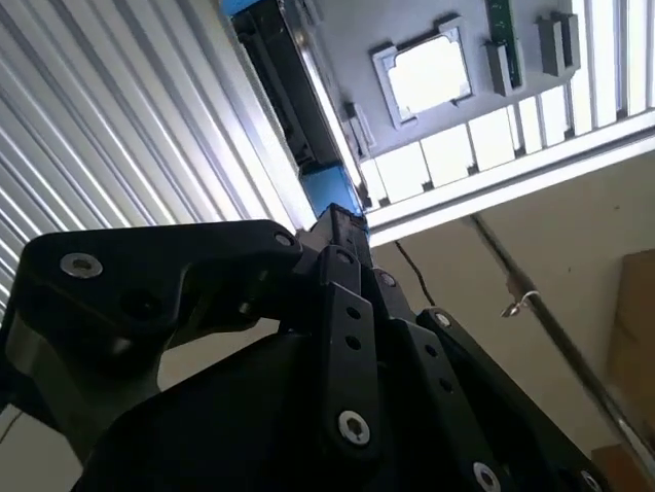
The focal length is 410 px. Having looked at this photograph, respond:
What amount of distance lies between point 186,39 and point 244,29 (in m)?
0.169

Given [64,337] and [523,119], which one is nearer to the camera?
[64,337]

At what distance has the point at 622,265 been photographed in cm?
128.7

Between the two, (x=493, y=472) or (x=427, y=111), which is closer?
(x=493, y=472)

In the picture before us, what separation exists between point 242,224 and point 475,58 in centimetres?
25.0

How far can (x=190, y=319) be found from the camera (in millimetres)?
96

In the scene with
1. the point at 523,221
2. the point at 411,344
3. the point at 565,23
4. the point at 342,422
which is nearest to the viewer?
the point at 342,422

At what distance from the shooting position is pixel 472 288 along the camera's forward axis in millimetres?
1368

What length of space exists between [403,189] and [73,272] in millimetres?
306

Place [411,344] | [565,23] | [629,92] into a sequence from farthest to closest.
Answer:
[629,92] → [565,23] → [411,344]

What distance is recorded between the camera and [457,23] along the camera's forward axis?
27.0 centimetres

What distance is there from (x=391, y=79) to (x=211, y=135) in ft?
0.478

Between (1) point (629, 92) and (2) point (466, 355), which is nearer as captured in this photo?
(2) point (466, 355)

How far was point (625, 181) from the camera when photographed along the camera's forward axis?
1.162m

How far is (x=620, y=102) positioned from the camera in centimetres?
31.3

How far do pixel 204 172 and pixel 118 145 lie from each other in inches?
2.76

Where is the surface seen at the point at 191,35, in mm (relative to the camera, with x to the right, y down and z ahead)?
(-96, -149, 284)

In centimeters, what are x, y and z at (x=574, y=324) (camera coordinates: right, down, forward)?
(88.1, 28.1, 144.6)

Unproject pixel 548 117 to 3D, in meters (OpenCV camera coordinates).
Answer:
(0.173, -0.100, 0.317)

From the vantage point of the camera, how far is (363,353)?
8.3 centimetres

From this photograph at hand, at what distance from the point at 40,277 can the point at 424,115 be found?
28.4 centimetres

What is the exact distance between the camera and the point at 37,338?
66 mm

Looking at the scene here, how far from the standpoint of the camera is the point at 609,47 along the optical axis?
290 millimetres
